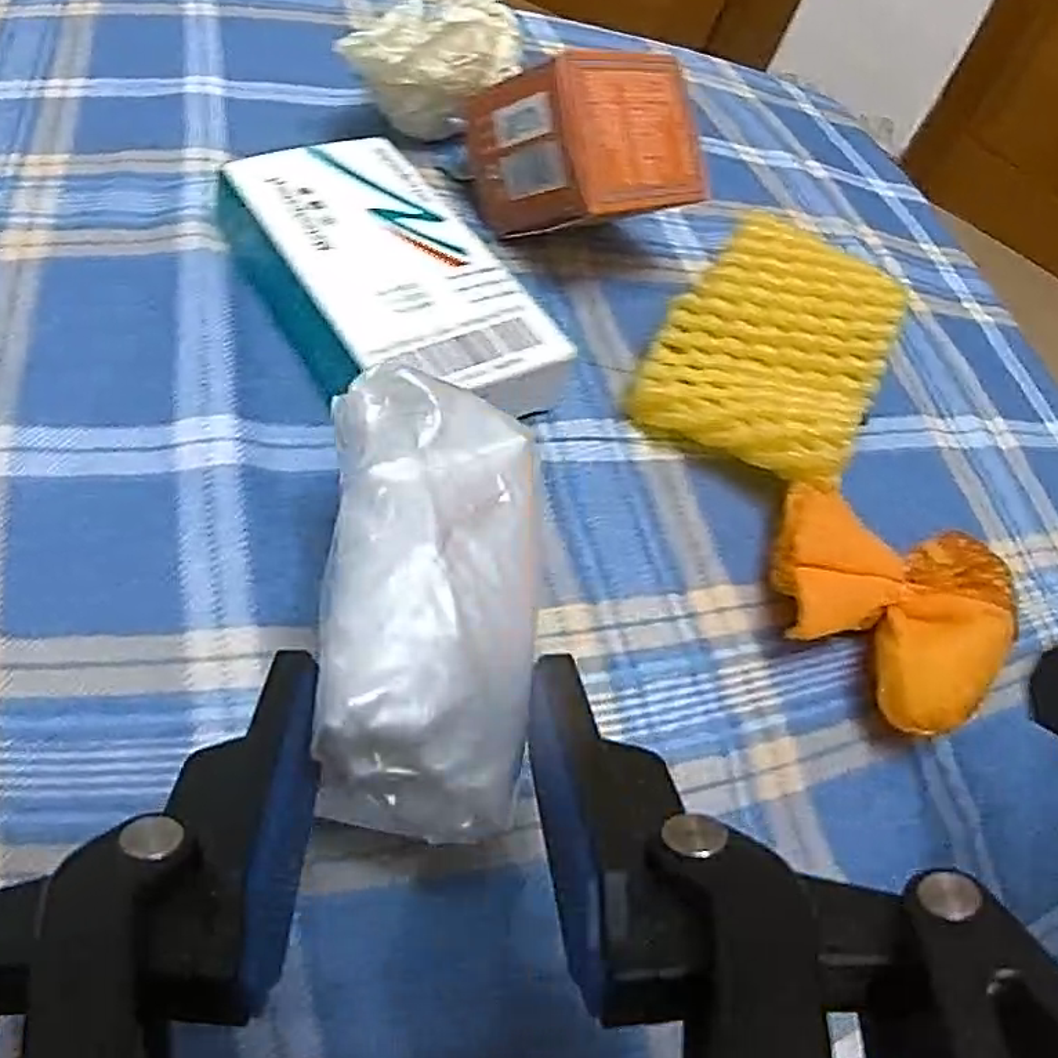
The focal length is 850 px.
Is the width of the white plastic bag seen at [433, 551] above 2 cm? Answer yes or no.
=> Yes.
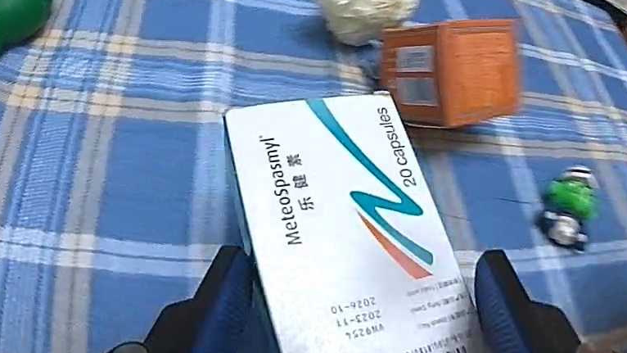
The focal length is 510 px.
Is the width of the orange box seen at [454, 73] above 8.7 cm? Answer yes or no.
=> No.
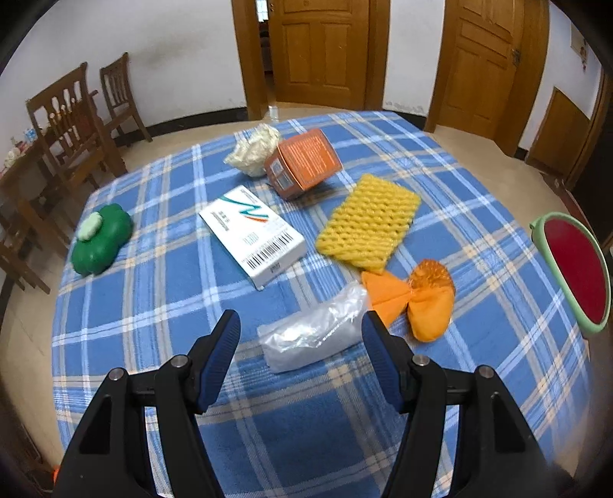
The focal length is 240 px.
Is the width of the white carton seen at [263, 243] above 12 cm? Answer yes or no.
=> No.
